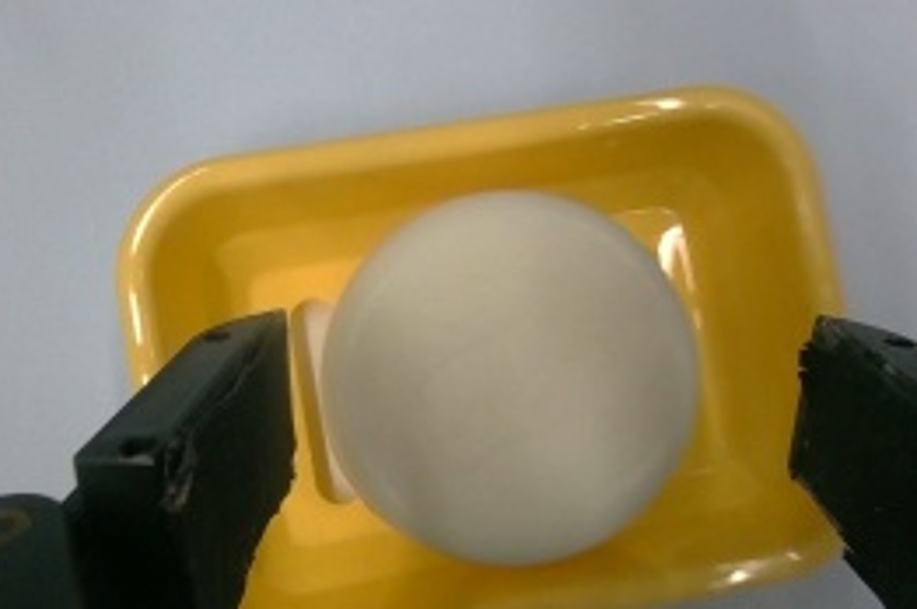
The round cream soap bar has a depth from the camera of 12.4 centimetres.
Edge to edge, the round cream soap bar spans 6.2 centimetres.
